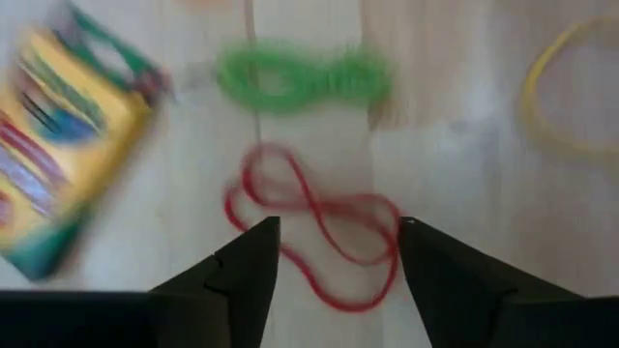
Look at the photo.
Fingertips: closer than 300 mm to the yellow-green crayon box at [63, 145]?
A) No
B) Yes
B)
